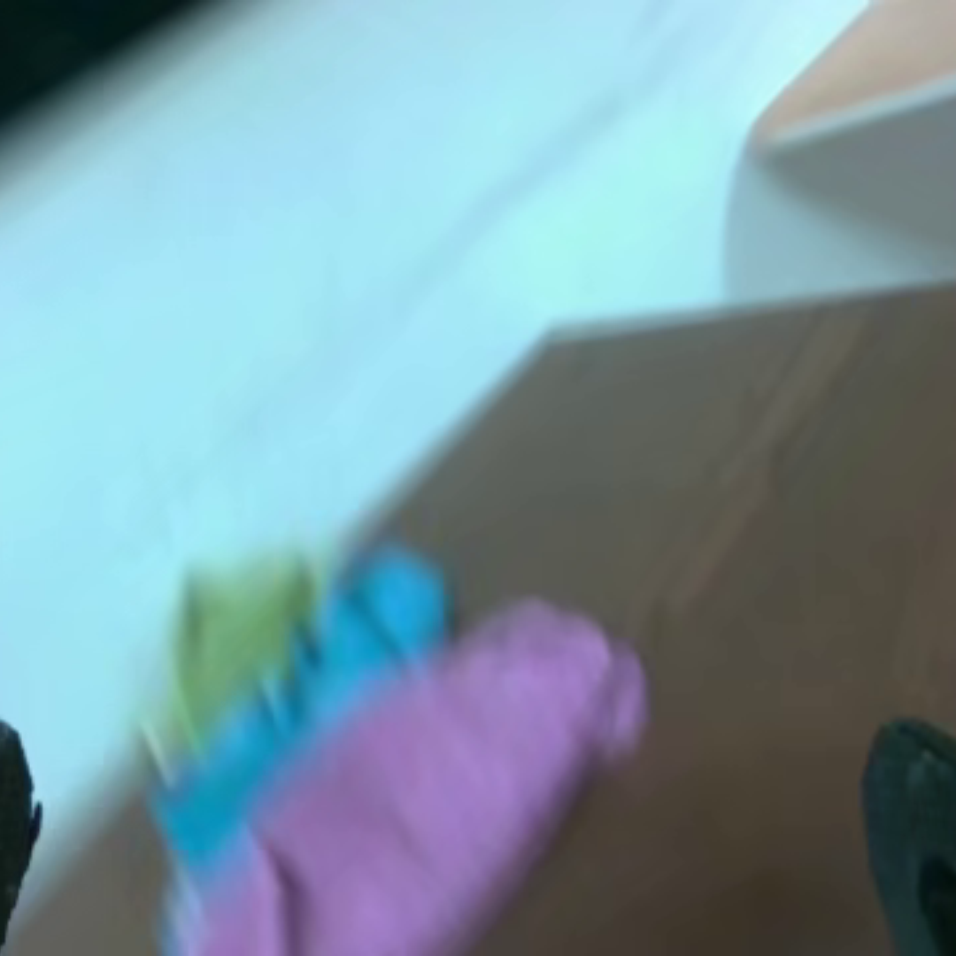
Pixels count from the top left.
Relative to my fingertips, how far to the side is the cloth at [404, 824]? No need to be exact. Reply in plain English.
My estimate is 15 millimetres left.

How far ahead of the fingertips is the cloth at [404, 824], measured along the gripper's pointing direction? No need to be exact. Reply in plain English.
Roughly 206 millimetres ahead of the tips.

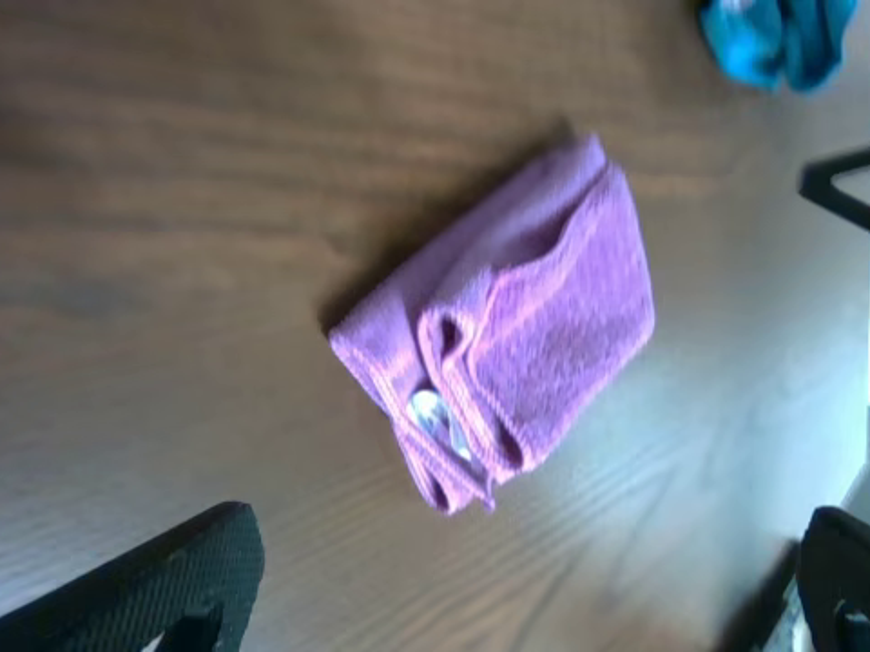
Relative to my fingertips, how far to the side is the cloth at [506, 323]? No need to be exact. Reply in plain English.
My estimate is 6 millimetres left.

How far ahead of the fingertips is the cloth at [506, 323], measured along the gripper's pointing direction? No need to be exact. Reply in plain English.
Roughly 132 millimetres ahead of the tips.

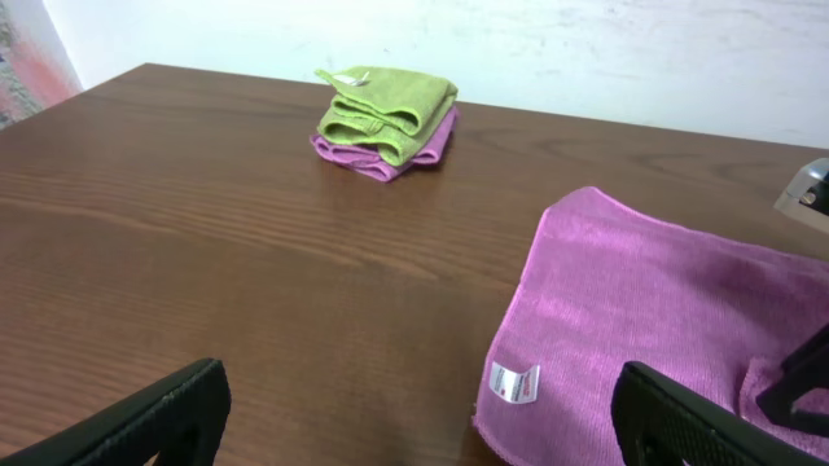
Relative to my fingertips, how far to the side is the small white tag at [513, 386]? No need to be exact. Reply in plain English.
My estimate is 61 millimetres right.

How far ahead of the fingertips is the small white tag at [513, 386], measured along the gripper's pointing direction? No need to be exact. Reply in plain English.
Roughly 123 millimetres ahead of the tips.

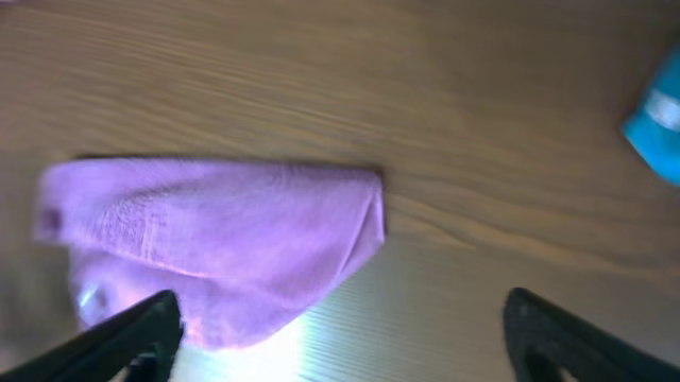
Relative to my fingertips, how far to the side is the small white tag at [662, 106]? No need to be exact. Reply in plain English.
My estimate is 245 millimetres right.

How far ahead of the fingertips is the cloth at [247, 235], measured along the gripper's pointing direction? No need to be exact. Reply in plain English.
Roughly 203 millimetres ahead of the tips.

